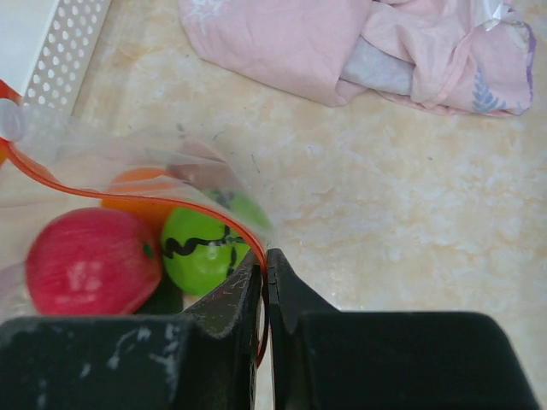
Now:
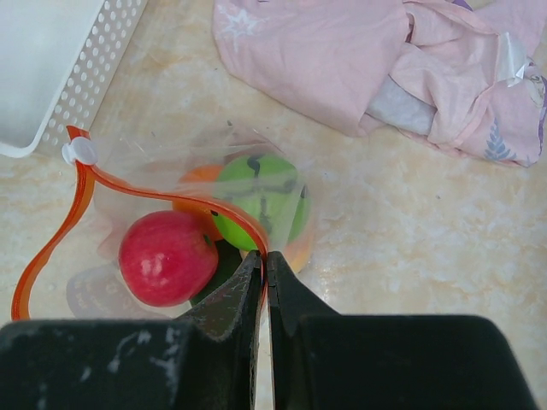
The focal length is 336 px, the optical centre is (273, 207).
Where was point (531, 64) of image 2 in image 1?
[510, 10]
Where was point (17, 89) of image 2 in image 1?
out of view
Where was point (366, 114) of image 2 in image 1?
[342, 79]
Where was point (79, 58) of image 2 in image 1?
[43, 54]
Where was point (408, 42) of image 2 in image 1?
[377, 1]
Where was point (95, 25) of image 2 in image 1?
[56, 19]
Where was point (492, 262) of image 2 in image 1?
[496, 219]
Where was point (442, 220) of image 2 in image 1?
[437, 182]
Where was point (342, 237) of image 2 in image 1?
[334, 210]
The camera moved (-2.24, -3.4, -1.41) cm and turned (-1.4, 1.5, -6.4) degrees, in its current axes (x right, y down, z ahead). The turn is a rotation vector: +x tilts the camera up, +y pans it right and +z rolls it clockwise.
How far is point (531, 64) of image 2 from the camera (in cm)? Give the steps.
Match in image 1: (510, 10)
Lens distortion: small
Without the rotation = (510, 10) rotated by (1.4, -1.5, 6.4) degrees = (521, 30)
Disparity in y = 30 - 64 = -34 px
Pixels from centre = 30 - 207 = -177 px
Depth = (focal length * move down - pixels from centre * move ahead) / disparity = (336 * (-3.4) - (-177) * (-1.41)) / (-34) = (-1142.4 - 249.57) / (-34) = -1391.97 / (-34) = 40.9 cm
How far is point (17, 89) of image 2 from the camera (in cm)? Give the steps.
Match in image 1: out of view, so can't triangulate
Estimated depth: about 39.1 cm
